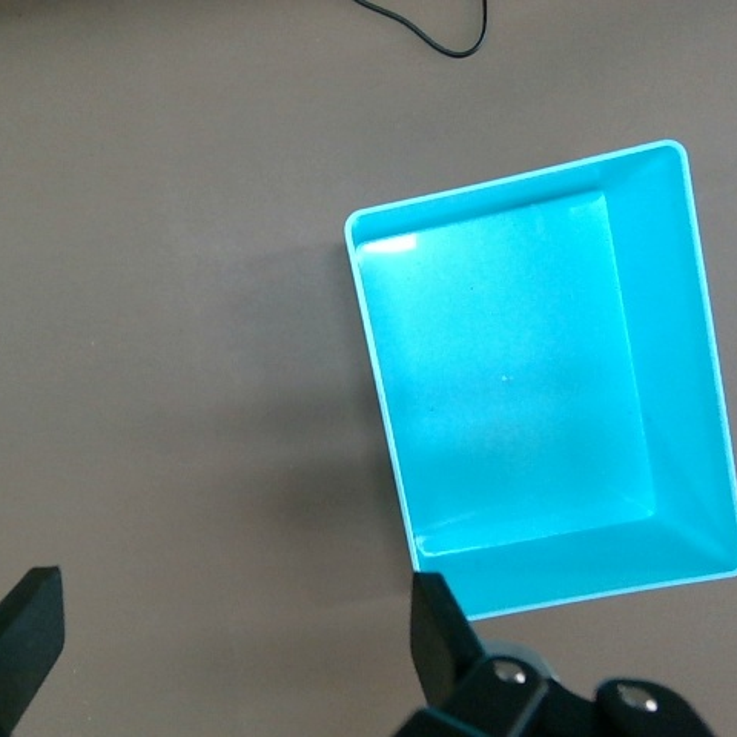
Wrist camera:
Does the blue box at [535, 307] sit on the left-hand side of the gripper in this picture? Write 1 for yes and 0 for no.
0
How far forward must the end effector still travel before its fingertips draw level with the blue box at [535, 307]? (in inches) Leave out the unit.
14.3
